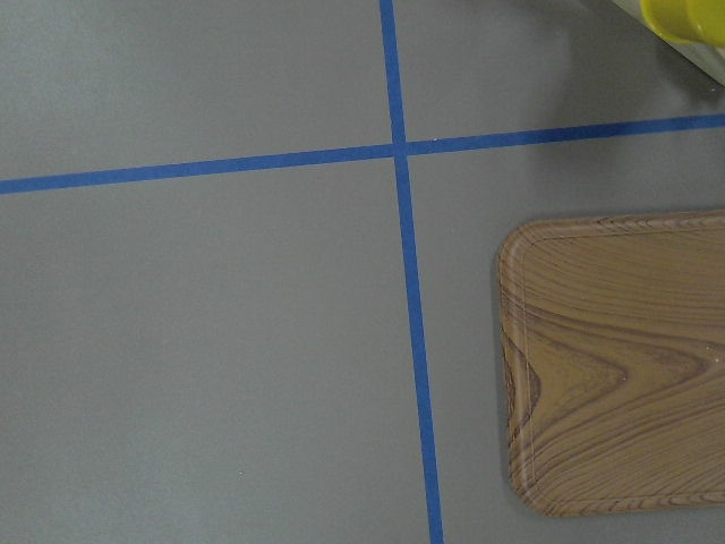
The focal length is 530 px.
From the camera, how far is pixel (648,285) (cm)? It's 38.1 centimetres away.
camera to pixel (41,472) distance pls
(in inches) Depth: 15.8 inches.
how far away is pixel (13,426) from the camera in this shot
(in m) 0.400 metres or so.
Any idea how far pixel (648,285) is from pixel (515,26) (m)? The distance is about 0.215 metres.
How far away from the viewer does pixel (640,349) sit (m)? Around 0.381 metres.
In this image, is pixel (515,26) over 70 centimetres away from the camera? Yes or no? no
